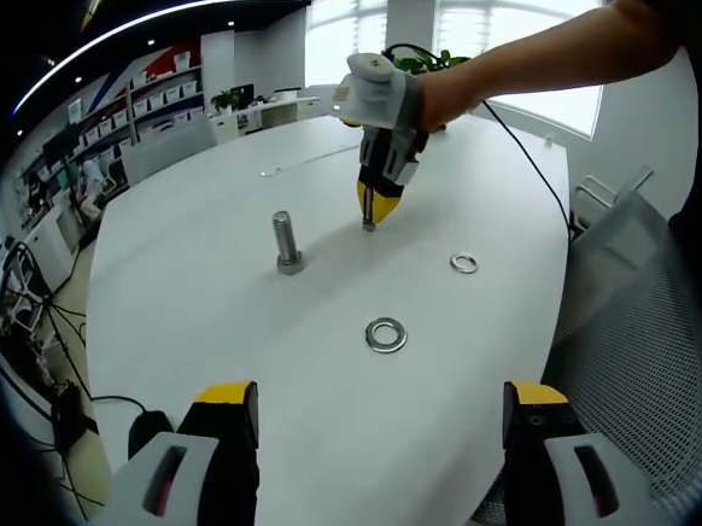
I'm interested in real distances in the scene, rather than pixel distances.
Question: Let me check the distance from the spot at (431, 403) to the spot at (282, 82). Roughly is fine.
Answer: 482 centimeters

Question: If I'm looking through this camera, how far away is the spot at (218, 165)? Roughly is fine.
Answer: 64 centimeters

Question: How far is the spot at (431, 403) from me, looking through this camera? Roughly is fine.
Answer: 17 centimeters

Question: whats closer to the camera the spot at (388, 141) or the spot at (385, 81)
Answer: the spot at (385, 81)

Question: I wonder if the spot at (203, 358) is further away from the camera than the spot at (206, 261).
Answer: no

Question: depth from camera for the spot at (282, 82)
Roughly is fine.
Answer: 350 centimeters

Question: Based on this photo, what's the distance between the spot at (203, 358) and the spot at (388, 141)? Roughly is fine.
Answer: 31 centimeters

